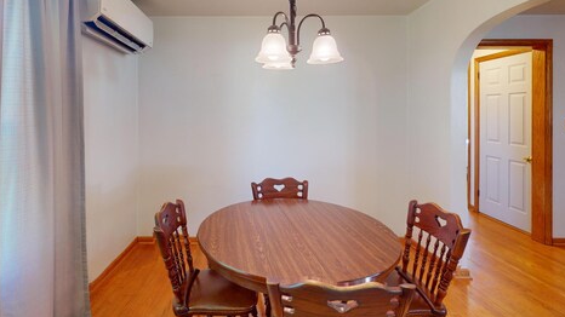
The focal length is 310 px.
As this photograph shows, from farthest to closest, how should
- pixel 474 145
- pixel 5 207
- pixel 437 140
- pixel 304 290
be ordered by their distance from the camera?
pixel 474 145, pixel 437 140, pixel 5 207, pixel 304 290

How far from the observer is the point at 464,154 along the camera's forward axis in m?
2.80

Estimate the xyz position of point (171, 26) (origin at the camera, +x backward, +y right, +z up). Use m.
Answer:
(-3.08, -1.16, 1.38)

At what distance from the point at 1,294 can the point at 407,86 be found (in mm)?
3584

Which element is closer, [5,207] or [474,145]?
[5,207]

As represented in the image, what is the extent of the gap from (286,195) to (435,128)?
154 centimetres

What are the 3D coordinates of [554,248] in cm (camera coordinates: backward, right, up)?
(-343, 267, -89)

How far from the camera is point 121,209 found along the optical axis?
2.78 metres

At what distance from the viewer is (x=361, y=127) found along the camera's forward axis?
3.38 m

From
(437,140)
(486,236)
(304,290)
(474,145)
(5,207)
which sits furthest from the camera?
(474,145)

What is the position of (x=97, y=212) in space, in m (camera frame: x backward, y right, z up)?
(-2.32, -1.47, -0.43)

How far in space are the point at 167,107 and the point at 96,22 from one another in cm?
129

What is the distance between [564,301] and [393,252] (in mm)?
1897

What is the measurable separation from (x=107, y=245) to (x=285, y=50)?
85.2 inches

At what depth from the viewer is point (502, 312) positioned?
2267mm

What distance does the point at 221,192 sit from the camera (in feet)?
10.7

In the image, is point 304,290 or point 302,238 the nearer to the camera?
point 304,290

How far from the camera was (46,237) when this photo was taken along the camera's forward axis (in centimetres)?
144

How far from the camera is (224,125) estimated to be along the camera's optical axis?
323 cm

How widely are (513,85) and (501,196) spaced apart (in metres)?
1.36

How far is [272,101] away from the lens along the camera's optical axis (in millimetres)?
3263

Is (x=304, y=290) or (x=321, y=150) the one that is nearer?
(x=304, y=290)

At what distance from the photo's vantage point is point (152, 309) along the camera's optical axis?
2.09 m
